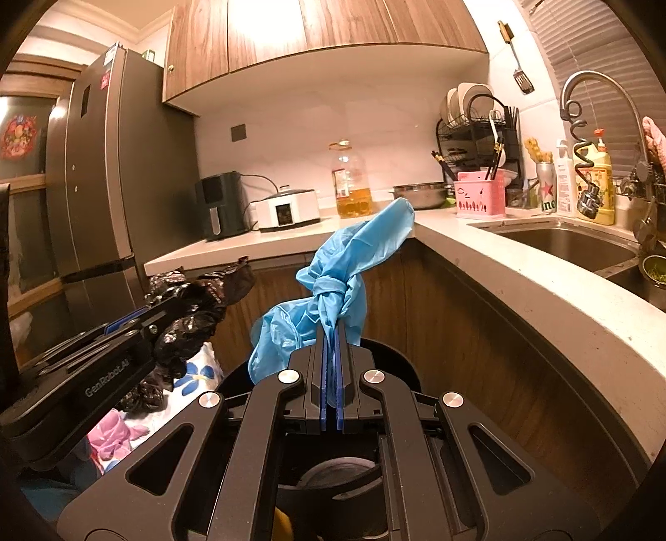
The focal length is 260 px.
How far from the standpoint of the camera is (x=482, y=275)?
310 millimetres

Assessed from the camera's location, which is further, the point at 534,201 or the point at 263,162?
the point at 263,162

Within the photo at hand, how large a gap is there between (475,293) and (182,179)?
1.310 meters

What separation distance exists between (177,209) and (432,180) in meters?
1.285

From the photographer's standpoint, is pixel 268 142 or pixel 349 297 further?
pixel 268 142

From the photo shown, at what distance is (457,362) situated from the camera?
49.0 cm

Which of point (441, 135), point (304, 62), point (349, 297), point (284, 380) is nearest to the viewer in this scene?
point (284, 380)

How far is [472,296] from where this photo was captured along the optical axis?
1.334 ft

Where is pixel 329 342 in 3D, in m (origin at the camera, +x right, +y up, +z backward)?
(0.000, -0.034, -0.107)

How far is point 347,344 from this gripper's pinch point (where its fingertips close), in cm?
2.8

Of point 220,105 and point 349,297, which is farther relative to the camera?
point 220,105

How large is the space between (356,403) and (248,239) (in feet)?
2.799

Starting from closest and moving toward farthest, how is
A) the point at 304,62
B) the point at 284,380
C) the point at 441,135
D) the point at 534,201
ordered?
the point at 284,380 → the point at 534,201 → the point at 304,62 → the point at 441,135

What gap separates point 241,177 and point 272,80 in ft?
1.757

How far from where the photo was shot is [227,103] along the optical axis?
1.100 m

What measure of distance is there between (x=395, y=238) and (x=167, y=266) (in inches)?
35.42

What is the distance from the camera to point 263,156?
47.67 inches

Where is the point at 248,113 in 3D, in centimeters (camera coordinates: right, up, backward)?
(-44.0, 82.0, -115.1)

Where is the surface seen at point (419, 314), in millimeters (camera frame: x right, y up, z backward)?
(289, -160, -773)

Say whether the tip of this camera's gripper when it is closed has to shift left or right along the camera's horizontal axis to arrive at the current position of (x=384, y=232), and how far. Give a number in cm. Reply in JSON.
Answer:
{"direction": "right", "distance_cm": 3.0}

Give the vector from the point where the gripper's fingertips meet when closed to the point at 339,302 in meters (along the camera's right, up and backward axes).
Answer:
(0.003, 0.018, 0.007)

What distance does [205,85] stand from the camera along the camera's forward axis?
818 millimetres

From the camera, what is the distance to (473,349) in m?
0.406

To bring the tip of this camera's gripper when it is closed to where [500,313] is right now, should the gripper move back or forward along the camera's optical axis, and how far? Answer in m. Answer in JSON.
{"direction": "forward", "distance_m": 0.179}

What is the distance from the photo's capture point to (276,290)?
2.623 feet

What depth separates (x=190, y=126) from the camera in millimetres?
1115

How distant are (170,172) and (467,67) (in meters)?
1.585
